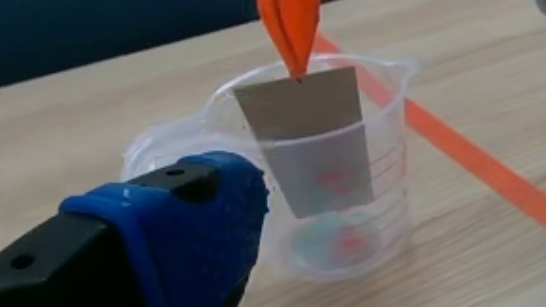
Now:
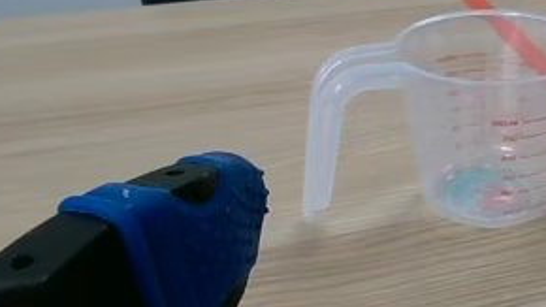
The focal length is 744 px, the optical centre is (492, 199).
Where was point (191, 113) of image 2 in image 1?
[10, 216]
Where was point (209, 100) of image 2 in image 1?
[30, 197]
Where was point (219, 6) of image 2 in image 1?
[31, 89]
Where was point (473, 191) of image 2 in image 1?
[318, 247]
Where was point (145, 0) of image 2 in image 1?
out of view
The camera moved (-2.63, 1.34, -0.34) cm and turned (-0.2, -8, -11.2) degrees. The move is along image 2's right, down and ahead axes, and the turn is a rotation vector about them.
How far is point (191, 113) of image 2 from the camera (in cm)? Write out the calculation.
Same point in image 1: (10, 216)
Lens distortion: too large to triangulate
Depth by eye ≈ 47.4 cm
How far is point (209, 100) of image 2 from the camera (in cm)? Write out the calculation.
Same point in image 1: (30, 197)
Lens distortion: too large to triangulate
Depth by eye ≈ 49.1 cm
